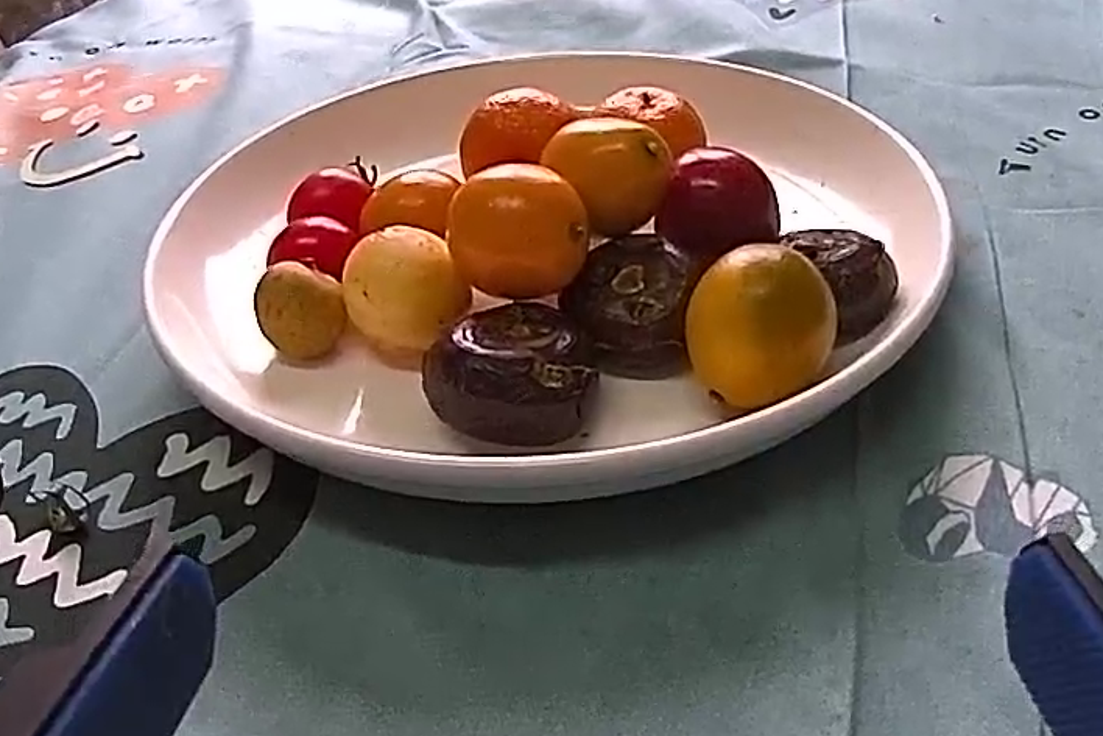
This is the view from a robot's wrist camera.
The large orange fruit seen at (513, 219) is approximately 4.0 cm in width.
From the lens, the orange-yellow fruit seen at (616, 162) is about 27.5 cm away.
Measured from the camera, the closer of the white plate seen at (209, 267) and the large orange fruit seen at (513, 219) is the large orange fruit.
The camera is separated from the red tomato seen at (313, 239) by 28.9 cm.
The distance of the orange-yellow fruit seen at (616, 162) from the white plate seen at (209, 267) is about 14.3 cm.
